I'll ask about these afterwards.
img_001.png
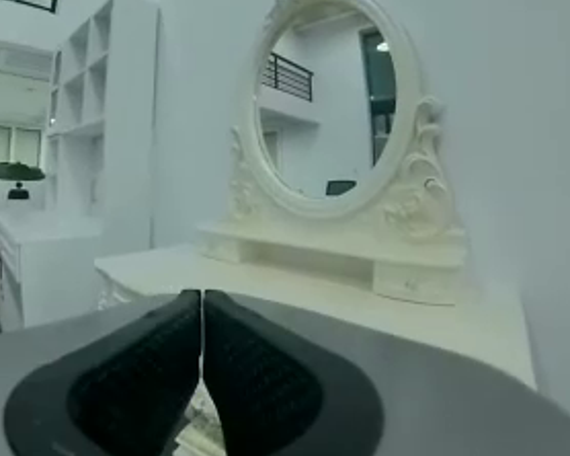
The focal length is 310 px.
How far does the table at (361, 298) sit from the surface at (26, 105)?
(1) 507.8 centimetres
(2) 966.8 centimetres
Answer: 1
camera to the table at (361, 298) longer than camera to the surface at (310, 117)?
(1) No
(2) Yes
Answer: 1
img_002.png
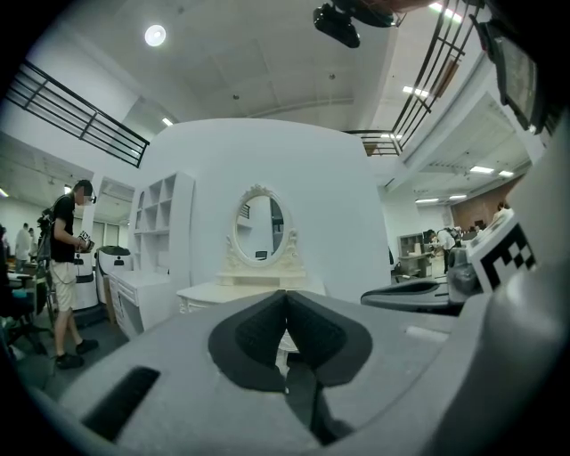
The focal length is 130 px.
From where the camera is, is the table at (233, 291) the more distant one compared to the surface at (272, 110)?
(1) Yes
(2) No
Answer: 2
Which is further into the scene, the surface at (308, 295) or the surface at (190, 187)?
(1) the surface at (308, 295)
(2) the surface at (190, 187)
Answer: 2
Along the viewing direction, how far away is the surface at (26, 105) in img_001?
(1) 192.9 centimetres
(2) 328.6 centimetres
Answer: 2
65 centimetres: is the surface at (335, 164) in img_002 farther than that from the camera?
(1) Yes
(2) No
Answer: 1
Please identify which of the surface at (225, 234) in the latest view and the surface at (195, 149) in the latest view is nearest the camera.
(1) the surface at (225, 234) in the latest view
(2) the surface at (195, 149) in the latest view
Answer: 1
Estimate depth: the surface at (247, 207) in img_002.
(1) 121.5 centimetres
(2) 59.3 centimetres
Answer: 1
